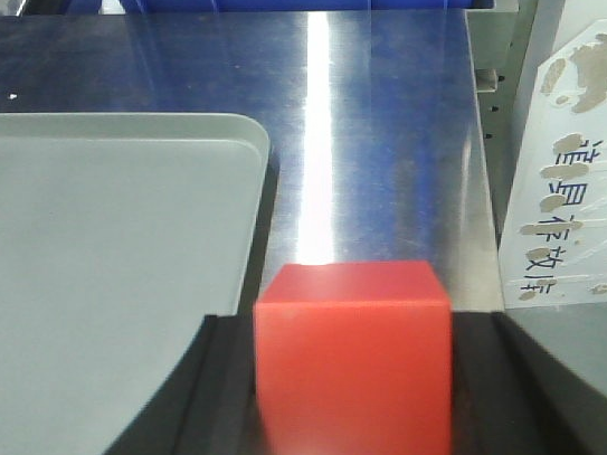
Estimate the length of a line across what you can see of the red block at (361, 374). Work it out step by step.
Actual size ≈ 3.3 cm
Edge pixels: (256, 374), (452, 374)
Apparent size = 452 - 256 = 196 px
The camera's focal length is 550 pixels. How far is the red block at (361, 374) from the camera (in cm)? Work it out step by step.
Depth = focal length * actual size / apparent size = 550 * 3.3 / 196 = 9.3 cm
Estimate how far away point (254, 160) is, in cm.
36.5
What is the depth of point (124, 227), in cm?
33.3
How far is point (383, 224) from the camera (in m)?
0.332
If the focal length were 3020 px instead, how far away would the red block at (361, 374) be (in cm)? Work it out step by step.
Depth = focal length * actual size / apparent size = 3020 * 3.3 / 196 = 50.8 cm
